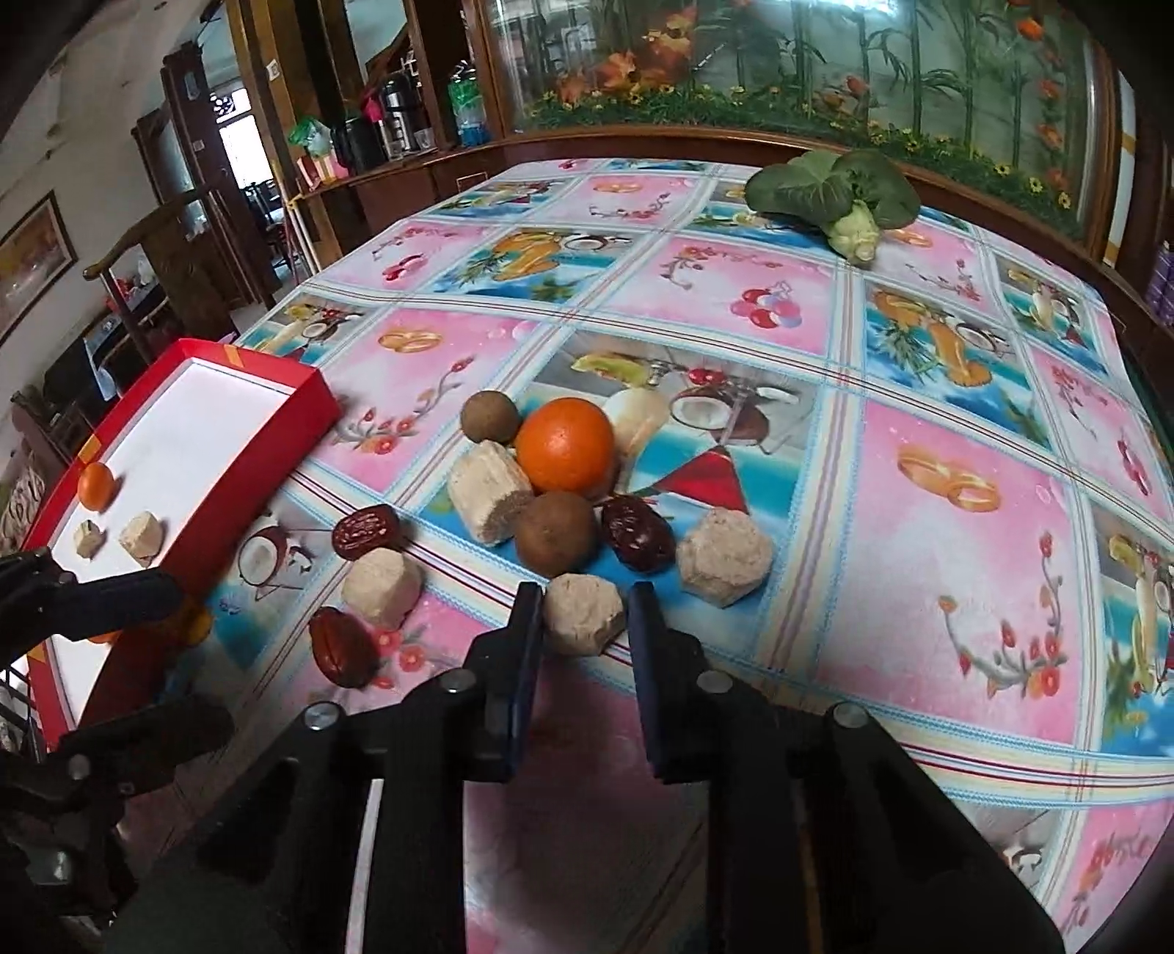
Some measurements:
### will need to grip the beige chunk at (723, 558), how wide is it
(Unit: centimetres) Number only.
2.6

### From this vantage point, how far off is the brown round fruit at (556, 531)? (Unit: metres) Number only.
0.126

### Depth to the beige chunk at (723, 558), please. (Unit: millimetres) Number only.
117

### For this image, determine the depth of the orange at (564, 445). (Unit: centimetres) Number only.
13.7

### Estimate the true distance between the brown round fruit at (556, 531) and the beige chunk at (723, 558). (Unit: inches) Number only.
1.8

